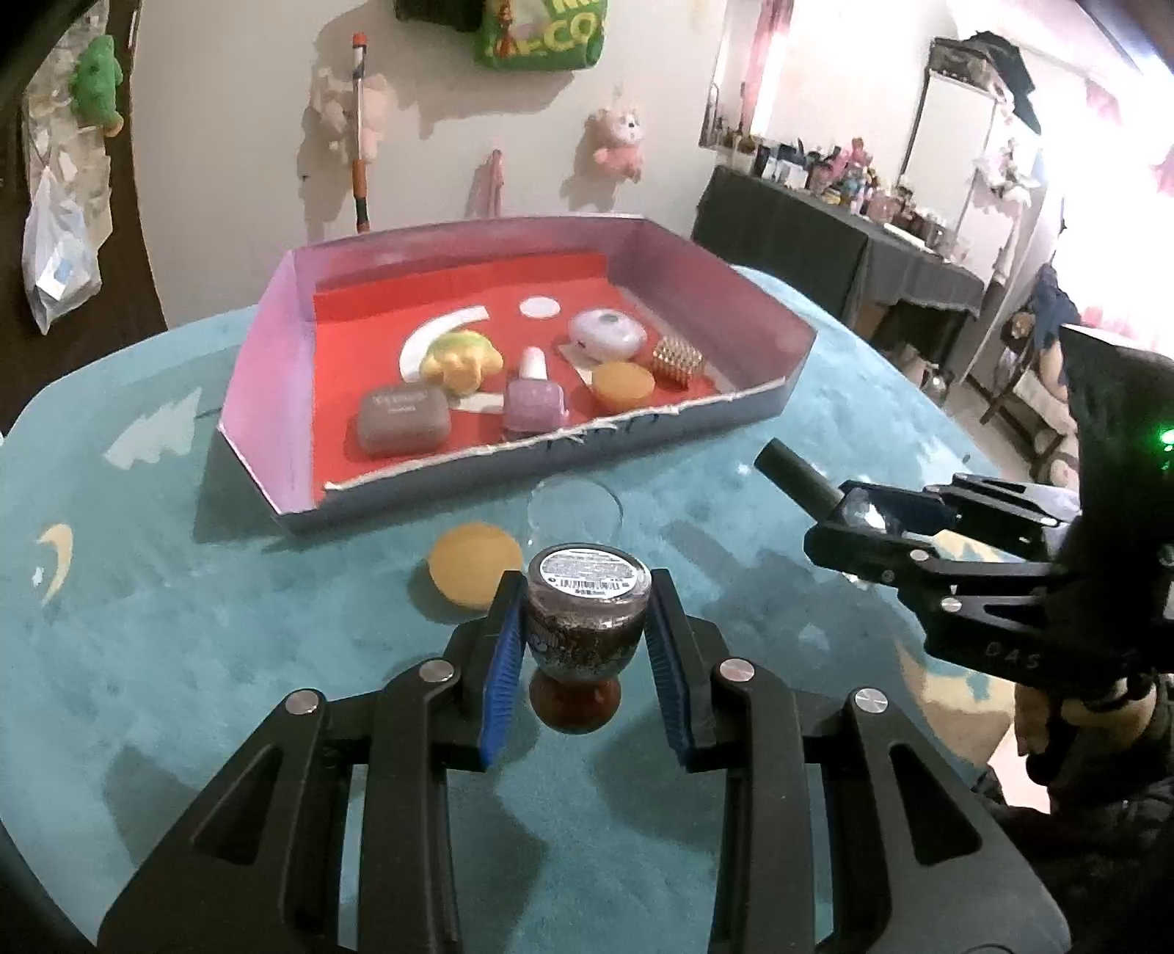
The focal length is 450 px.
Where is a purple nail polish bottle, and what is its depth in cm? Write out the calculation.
Location: (536, 402)
Edge pixels: (505, 390), (563, 390)
Size in pixels = 563 - 505 = 58 px
Actual size ≈ 3.1 cm
Depth = focal length * actual size / size in pixels = 450 * 3.1 / 58 = 24.1 cm
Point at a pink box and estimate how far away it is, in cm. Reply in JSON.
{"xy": [756, 343], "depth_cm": 29.9}
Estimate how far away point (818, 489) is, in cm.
17.1
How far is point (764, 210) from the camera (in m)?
1.169
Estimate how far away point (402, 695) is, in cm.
6.6
